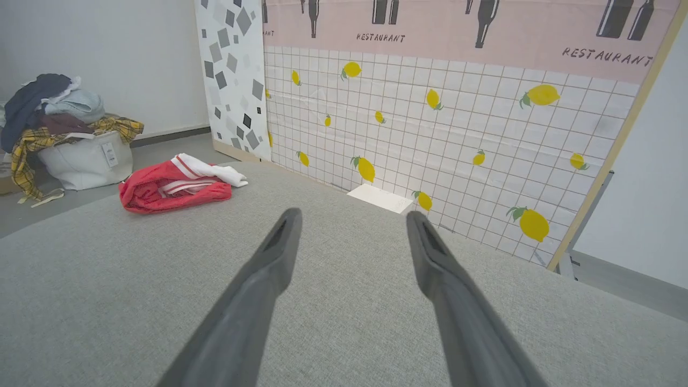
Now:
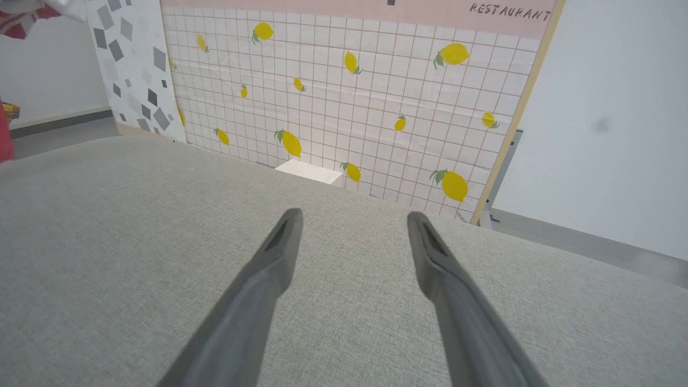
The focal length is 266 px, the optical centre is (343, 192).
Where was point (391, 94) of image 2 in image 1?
[472, 130]
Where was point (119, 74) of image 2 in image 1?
[221, 100]
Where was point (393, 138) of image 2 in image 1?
[470, 172]
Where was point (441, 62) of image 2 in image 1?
[527, 102]
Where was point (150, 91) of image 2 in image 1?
[246, 116]
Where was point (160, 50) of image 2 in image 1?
[259, 82]
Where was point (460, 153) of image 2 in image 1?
[542, 193]
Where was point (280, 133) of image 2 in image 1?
[357, 159]
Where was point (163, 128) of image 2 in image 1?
[253, 147]
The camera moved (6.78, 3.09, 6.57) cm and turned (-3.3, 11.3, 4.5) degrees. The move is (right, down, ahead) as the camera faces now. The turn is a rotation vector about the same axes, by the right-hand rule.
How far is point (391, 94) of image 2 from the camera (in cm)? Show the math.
Match in image 1: (472, 130)
Lens distortion: small
With the camera's turn undone = (472, 130) rotated by (3.3, -11.3, -4.5) degrees = (408, 111)
Shift in x = 408 - 391 = 17 px
Pixels from centre = 408 - 343 = 65 px
Depth = (focal length * move right - pixels from centre * move ahead) / shift = (266 * 6.78 - 65 * 6.57) / 17 = (1803.48 - 427.05) / 17 = 1376.43 / 17 = 81.0 cm
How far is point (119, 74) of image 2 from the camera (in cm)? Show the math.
Match in image 1: (221, 100)
Lens distortion: too large to triangulate
Depth ~ 122.2 cm
